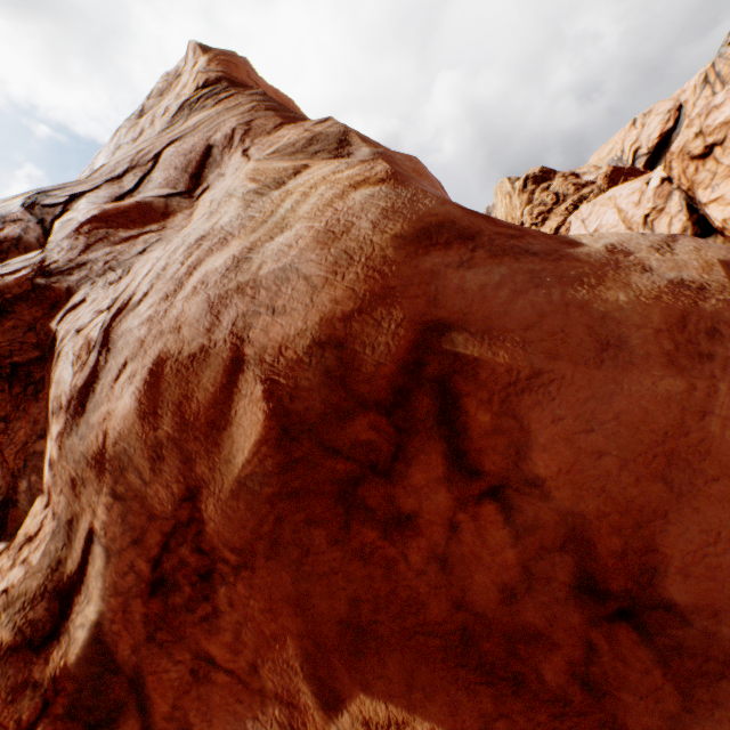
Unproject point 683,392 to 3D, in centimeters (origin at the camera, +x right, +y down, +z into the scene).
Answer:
(264, 23, 303)

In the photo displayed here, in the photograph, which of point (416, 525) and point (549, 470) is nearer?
point (549, 470)

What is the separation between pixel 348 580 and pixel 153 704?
3142 millimetres

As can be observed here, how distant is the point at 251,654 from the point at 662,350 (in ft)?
17.2

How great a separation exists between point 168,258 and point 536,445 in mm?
5934

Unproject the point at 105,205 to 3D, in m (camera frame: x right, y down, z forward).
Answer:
(-6.53, -4.00, 9.18)

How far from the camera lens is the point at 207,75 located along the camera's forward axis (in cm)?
1316

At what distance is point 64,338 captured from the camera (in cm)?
651

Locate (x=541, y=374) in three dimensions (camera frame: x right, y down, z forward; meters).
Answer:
(1.52, 0.08, 3.16)

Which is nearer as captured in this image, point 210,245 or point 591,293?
point 591,293

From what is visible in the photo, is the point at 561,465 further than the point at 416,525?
No

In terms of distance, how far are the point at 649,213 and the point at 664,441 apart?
30227 mm

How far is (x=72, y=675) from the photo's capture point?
458 cm

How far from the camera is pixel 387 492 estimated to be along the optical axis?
11.5ft

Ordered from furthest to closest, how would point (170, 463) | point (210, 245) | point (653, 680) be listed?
point (210, 245) > point (170, 463) > point (653, 680)

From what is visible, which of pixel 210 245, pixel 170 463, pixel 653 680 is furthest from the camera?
pixel 210 245

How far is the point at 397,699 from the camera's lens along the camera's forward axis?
358 centimetres

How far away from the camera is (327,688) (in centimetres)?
384

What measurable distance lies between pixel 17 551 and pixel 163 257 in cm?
527

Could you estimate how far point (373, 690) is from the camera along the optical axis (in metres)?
3.68

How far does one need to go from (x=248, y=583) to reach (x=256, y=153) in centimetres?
877

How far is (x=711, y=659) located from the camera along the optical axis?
118 inches

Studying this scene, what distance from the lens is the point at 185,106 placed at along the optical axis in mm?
12711
